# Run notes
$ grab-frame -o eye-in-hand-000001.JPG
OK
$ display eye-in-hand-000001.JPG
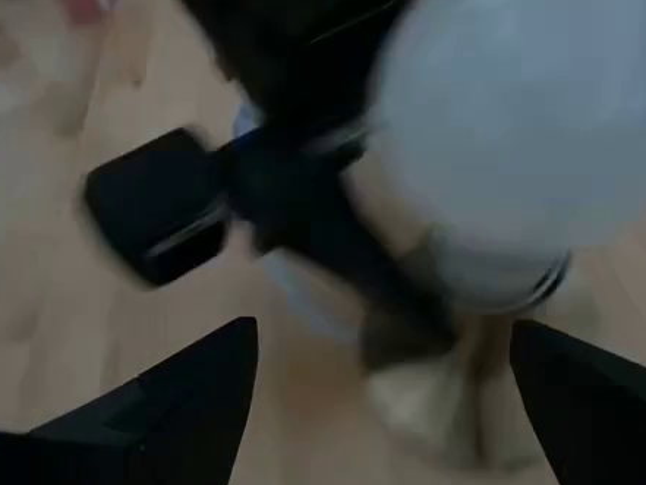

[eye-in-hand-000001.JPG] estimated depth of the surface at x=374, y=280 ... 6.0 inches
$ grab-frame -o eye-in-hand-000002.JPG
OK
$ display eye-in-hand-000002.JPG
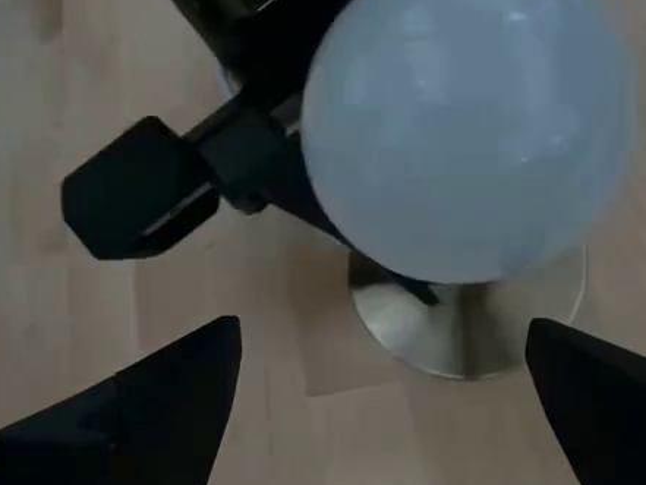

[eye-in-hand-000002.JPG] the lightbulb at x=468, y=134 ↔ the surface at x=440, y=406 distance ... 5.7 inches
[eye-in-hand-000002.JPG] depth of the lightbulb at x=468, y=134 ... 3.3 inches
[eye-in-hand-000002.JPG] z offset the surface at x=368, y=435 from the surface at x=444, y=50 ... 4.7 inches
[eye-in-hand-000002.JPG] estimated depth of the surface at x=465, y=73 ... 3.2 inches
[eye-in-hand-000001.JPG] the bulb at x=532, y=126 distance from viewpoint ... 3.3 inches
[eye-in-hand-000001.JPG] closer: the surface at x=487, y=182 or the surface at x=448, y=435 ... the surface at x=487, y=182
